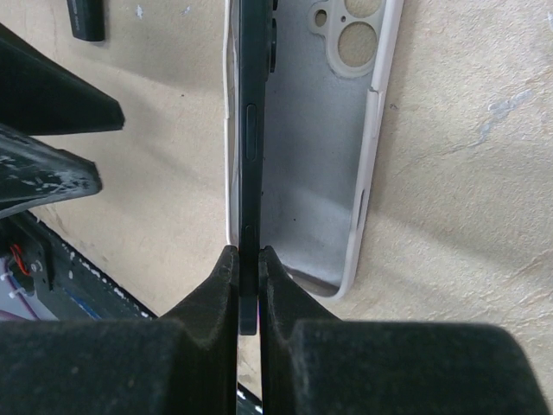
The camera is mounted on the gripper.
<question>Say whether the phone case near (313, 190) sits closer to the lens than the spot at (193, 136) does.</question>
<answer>Yes.</answer>
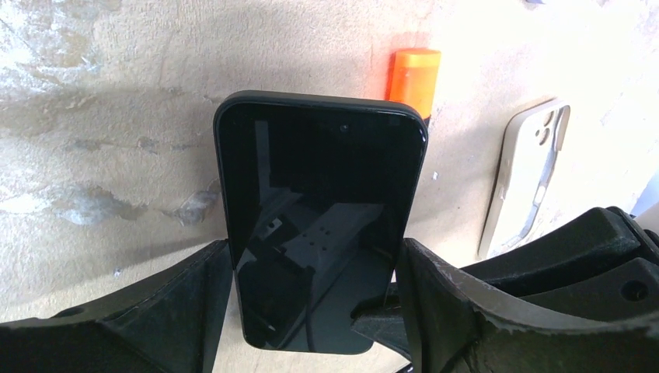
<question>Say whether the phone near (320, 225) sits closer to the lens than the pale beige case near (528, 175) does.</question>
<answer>Yes.</answer>
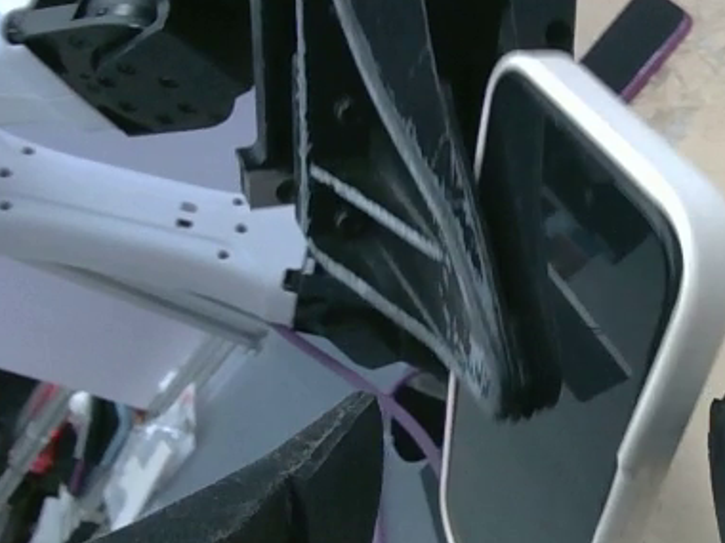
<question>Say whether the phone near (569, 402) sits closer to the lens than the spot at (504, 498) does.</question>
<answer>Yes.</answer>
